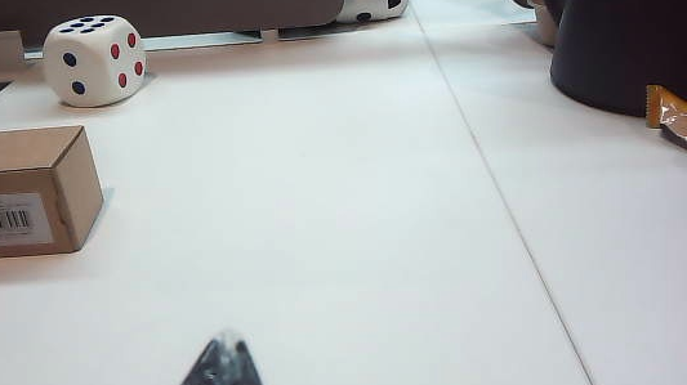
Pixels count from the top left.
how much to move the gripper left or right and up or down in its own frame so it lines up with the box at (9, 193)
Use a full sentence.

The in-plane displacement from the gripper axis to the box at (9, 193) amounts to 17.5 centimeters left and 16.5 centimeters down.

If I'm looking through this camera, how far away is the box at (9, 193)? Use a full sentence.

The range from the camera to the box is 38.7 centimeters.

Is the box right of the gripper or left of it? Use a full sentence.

The box is positioned to the gripper's left.

